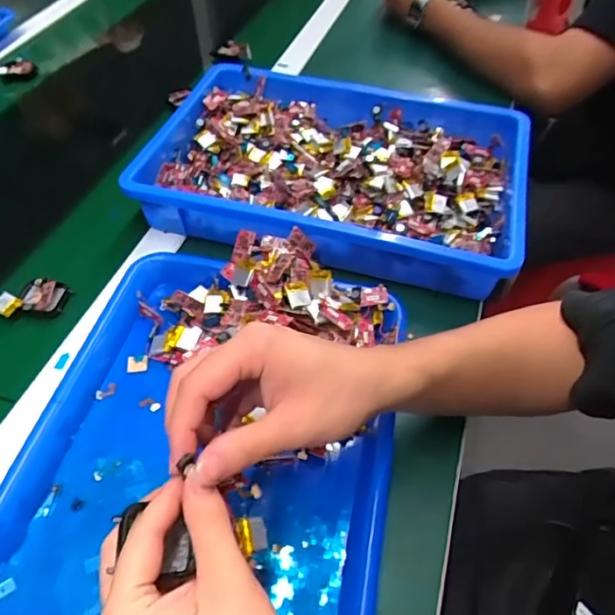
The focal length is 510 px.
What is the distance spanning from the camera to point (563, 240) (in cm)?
88.5

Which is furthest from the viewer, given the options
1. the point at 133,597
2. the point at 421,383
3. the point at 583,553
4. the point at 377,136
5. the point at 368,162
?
the point at 377,136

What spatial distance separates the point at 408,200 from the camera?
501 mm

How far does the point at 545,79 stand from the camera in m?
0.672

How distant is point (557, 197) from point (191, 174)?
2.006ft

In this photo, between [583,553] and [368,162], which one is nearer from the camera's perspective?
[583,553]

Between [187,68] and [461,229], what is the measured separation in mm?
1047

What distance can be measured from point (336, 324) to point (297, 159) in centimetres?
24.7

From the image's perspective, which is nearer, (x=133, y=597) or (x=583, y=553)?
(x=133, y=597)

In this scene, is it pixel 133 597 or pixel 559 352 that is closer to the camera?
pixel 133 597

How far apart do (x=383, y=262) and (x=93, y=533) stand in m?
0.308

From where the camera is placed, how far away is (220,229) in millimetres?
493

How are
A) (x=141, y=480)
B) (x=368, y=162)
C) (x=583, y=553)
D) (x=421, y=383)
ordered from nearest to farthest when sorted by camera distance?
(x=421, y=383) < (x=141, y=480) < (x=583, y=553) < (x=368, y=162)

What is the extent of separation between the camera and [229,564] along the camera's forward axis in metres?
0.238

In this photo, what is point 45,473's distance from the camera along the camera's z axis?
36.0 cm

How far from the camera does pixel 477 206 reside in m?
0.505

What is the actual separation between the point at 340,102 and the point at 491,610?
0.522 m

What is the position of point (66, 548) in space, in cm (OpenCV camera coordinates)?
(-15.6, 15.6, 33.1)

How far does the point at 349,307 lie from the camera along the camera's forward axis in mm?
430

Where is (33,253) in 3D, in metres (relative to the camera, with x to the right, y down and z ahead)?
(-0.725, -0.143, 1.362)

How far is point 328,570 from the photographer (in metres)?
0.331

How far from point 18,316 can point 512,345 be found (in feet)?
1.354

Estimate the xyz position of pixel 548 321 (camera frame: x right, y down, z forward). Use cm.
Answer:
(17.4, 1.0, 37.2)
